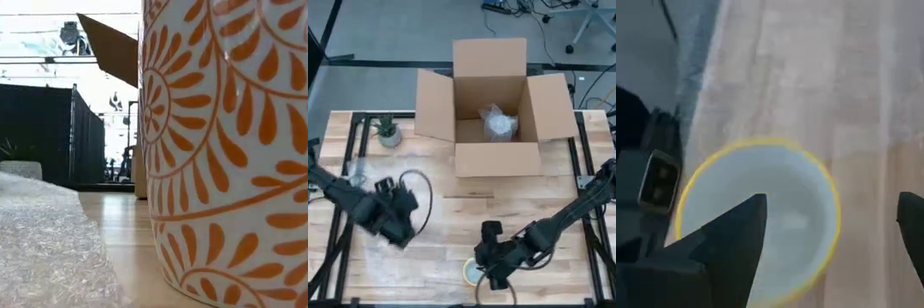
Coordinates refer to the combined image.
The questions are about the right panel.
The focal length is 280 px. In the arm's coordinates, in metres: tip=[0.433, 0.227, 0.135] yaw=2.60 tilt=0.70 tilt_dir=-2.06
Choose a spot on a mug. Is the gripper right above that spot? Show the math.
Mug: pixel (800, 193)
Where the gripper would land: (828, 213)
Error right in the image ≈ -0.016 m
Error up in the image ≈ 0.013 m
Image right, in the arm's axes = (cos(yaw), sin(yaw)) = (cos(2.60), sin(2.60)) = (-0.857, 0.516)
Image up, in the arm's axes = (-sin(yaw), cos(yaw)) = (-0.516, -0.857)
Move = error right × image right + error up × image up = -0.016 × (-0.857, 0.516) + 0.013 × (-0.516, -0.857) = (0.007, -0.019) m
New position = tip + move = (0.433, 0.227) + (0.007, -0.019) = (0.440, 0.208) m
Length of the move = √(0.007² + (-0.019)²) = 0.02025 m
Lined up (within 0.02 m)? 0.02025 ≥ 0.02, so no
